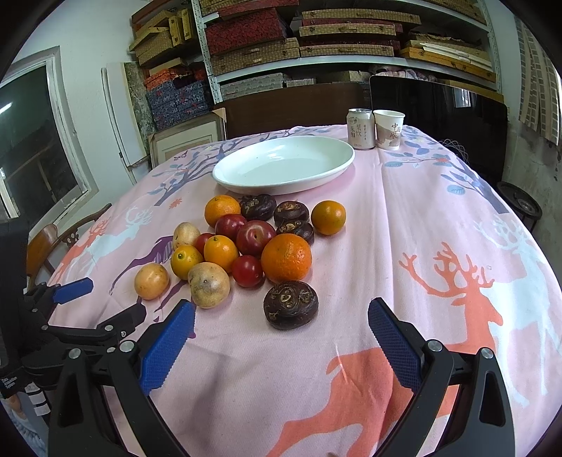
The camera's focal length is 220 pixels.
The surface at (226,112) has a depth from the camera of 113.5 centimetres.
The distance from the camera to the surface at (325,368) is 12.8 centimetres.
The distance of the surface at (159,263) from the surface at (143,272) is about 5.5 centimetres.
The surface at (226,112) and the surface at (378,269) are 132.3 centimetres apart.
Of the surface at (143,272) and the surface at (223,108), the more distant from the viewpoint is the surface at (223,108).
In the real scene, the surface at (168,191) and the surface at (325,368) are separated by 46.6 centimetres, point to point.
